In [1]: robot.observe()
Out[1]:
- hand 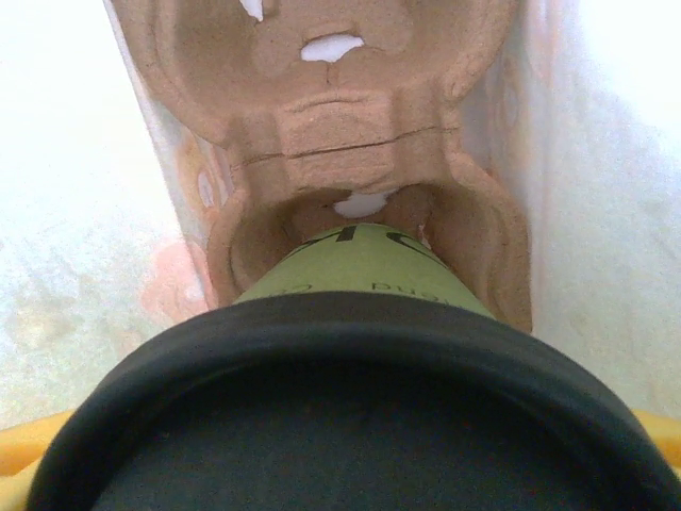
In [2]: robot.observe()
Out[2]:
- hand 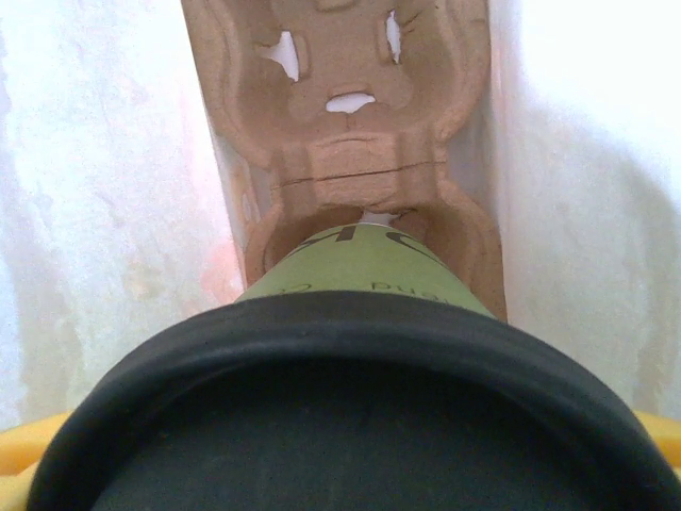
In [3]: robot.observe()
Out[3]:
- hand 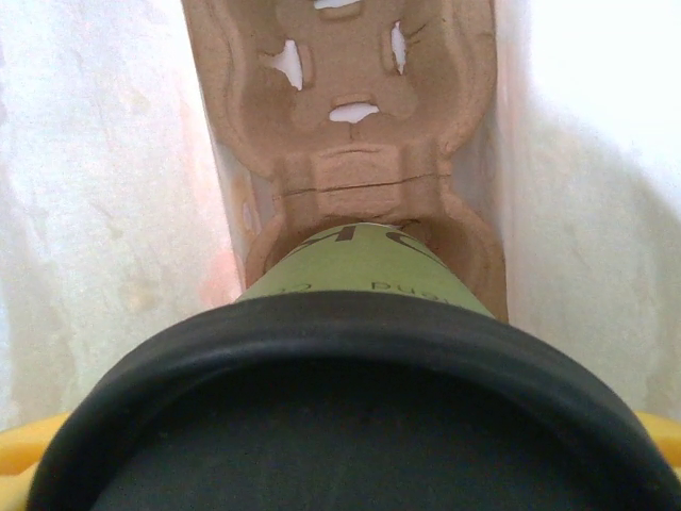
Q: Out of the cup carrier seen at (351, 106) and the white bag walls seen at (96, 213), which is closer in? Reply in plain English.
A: The cup carrier, by the look of it.
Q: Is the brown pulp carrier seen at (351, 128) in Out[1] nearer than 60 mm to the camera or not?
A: no
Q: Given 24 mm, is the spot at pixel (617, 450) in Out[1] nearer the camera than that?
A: no
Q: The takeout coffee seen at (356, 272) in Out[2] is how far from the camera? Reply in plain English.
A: That's 95 mm.
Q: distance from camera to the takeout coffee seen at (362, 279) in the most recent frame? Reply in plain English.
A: It's roughly 89 mm from the lens.
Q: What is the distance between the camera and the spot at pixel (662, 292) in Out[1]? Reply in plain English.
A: The depth is 183 mm.
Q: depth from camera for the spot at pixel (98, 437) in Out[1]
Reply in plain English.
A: Depth: 62 mm.
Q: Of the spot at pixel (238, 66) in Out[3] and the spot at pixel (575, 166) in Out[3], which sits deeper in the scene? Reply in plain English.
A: The farther one is the spot at pixel (575, 166) in Out[3].
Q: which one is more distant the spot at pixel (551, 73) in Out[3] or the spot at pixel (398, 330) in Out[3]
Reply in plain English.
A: I think the spot at pixel (551, 73) in Out[3].
